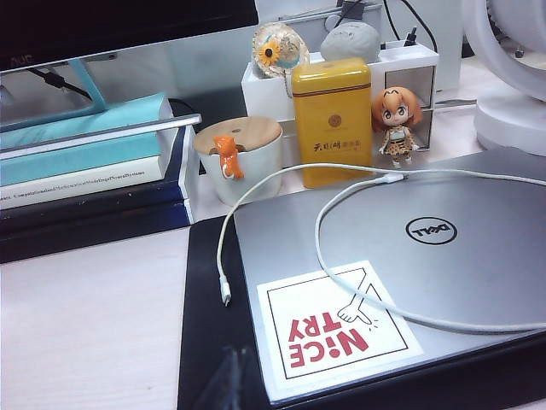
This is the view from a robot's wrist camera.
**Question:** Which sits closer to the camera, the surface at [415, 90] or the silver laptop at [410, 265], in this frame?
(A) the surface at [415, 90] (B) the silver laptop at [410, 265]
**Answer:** B

